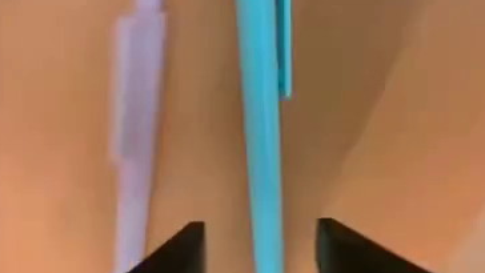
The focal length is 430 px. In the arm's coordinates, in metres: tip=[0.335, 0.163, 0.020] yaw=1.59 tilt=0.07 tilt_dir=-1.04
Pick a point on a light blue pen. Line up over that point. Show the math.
Light blue pen: pixel (263, 148)
Spot straight below the gripper: (257, 204)
Error right in the image ≈ 0.000 m
Error up in the image ≈ 0.018 m
Image right, in the arm's axes = (cos(yaw), sin(yaw)) = (cos(1.59), sin(1.59)) = (-0.019, 1.000)
Image up, in the arm's axes = (-sin(yaw), cos(yaw)) = (-1.000, -0.019)
Move = error right * image right + error up * image up = 0.000 * (-0.019, 1.000) + 0.018 * (-1.000, -0.019) = (-0.018, 0.000) m
New position = tip + move = (0.335, 0.163) + (-0.018, 0.000) = (0.317, 0.163) m
Distance to move = sqrt((-0.018)^2 + 0.000^2) = 0.018 m
Lined up already (within 0.02 m)? 0.018 < 0.02, so yes
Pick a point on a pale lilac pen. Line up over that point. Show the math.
Pale lilac pen: pixel (137, 120)
Spot straight below the gripper: (257, 204)
Error right in the image ≈ -0.034 m
Error up in the image ≈ 0.026 m
Image right, in the arm's axes = (cos(yaw), sin(yaw)) = (cos(1.59), sin(1.59)) = (-0.019, 1.000)
Image up, in the arm's axes = (-sin(yaw), cos(yaw)) = (-1.000, -0.019)
Move = error right * image right + error up * image up = -0.034 * (-0.019, 1.000) + 0.026 * (-1.000, -0.019) = (-0.025, -0.034) m
New position = tip + move = (0.335, 0.163) + (-0.025, -0.034) = (0.310, 0.129) m
Distance to move = sqrt((-0.025)^2 + (-0.034)^2) = 0.042 m
Lined up already (within 0.02 m)? 0.042 >= 0.02, so no
